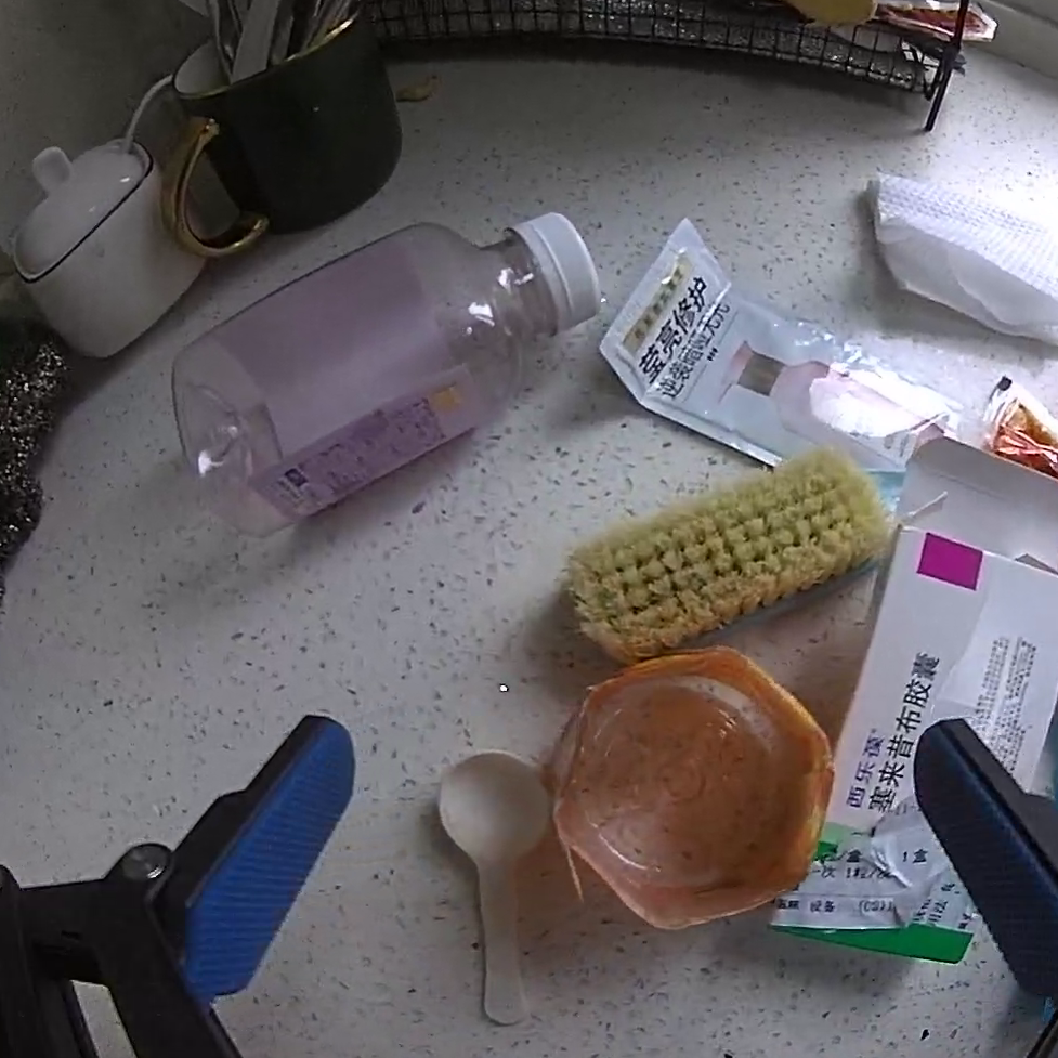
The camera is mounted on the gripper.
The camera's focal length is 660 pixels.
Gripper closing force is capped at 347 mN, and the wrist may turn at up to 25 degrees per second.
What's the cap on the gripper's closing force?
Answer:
The closing force is capped at 347 mN.
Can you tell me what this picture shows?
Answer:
A gripper with blue pads reaches over a speckled white counter cluttered with a clear bottle, a scrubbing brush, a spoon, an orange-tinted container, a sachet and a medicine box, with a mug and a lidded white pot behind.
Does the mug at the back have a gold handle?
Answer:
Yes, it does.
From the image, estimate how long the yellow brush seen at (728, 559) really is. Tell me briefly.
Answer:
Around 3.6 in long.
Does the yellow brush seen at (728, 559) measure wider than 2 in across? True or false?
Answer:
false
